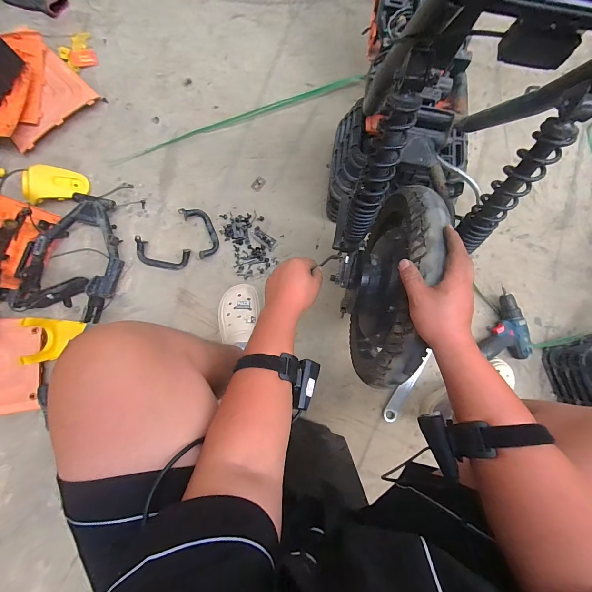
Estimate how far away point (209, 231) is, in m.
0.812
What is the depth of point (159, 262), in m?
0.803
